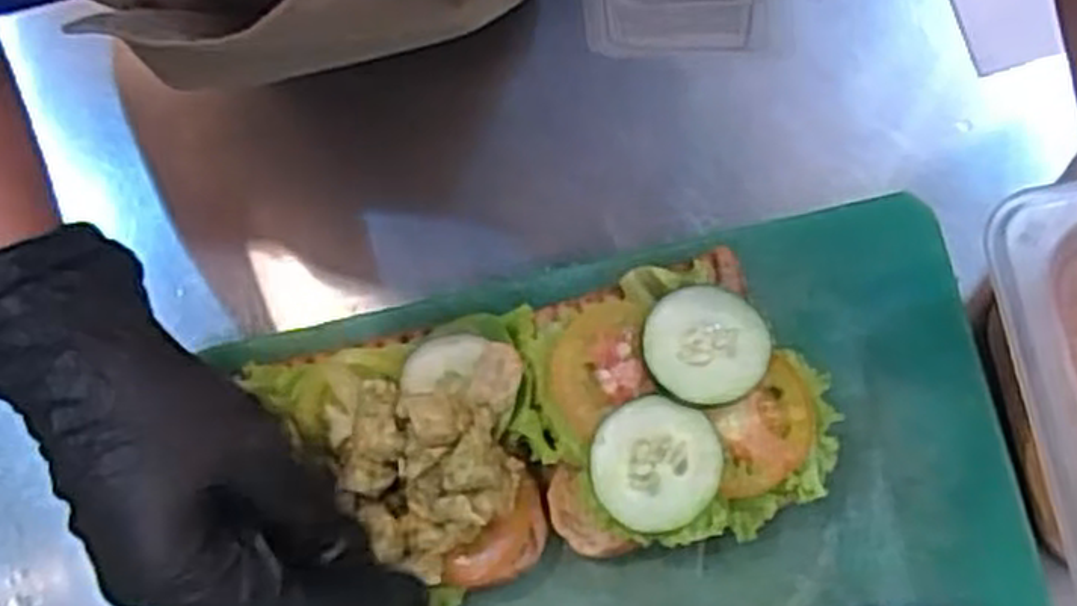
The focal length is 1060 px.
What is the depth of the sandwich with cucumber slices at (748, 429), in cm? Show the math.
Edges: (529, 456), (809, 364)
Real size ~ 11.4 cm
Apparent size = sqrt((809 - 529)**2 + (456 - 364)**2) = 295 px
Distance = focal length * real size / apparent size = 1060 * 11.4 / 295 = 41.0 cm
